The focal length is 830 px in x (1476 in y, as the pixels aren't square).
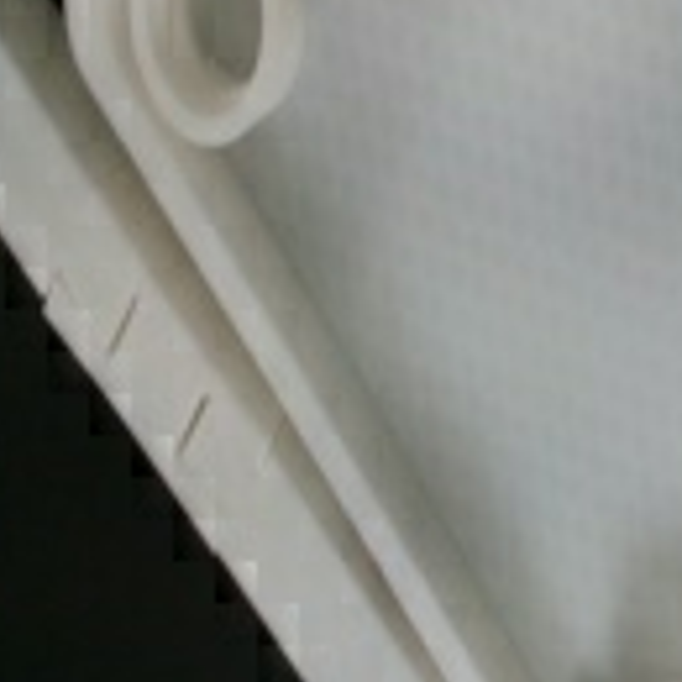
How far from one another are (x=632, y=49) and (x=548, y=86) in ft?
0.07

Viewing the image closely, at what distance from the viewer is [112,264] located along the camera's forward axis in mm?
198

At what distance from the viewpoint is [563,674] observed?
217 millimetres

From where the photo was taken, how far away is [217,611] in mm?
235

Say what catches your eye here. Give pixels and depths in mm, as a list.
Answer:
- white bar (207,396): 199 mm

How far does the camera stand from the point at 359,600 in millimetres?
199

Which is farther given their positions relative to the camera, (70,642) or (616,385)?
(70,642)

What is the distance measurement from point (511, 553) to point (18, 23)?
0.459 ft

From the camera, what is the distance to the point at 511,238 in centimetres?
20.3

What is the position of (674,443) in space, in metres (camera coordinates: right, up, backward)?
(0.084, -0.015, -0.202)

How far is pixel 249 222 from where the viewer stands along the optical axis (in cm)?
20.6

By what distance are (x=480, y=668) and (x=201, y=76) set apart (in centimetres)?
10.3

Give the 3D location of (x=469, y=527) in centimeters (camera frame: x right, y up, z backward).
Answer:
(3.4, -2.8, -21.6)

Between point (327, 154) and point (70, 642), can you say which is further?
point (70, 642)

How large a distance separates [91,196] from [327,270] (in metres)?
0.06

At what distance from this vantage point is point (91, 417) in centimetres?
23.2

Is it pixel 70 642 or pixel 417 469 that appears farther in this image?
pixel 70 642

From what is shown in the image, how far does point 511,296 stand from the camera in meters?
0.20
